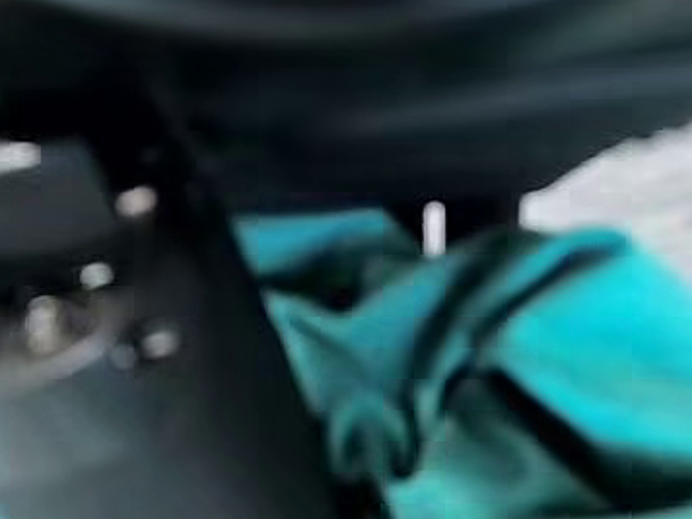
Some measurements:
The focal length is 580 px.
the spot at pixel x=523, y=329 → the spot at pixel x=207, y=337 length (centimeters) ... 5.1
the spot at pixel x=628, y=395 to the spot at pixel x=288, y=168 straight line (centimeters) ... 6.0
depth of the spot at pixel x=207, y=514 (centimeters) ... 6.1
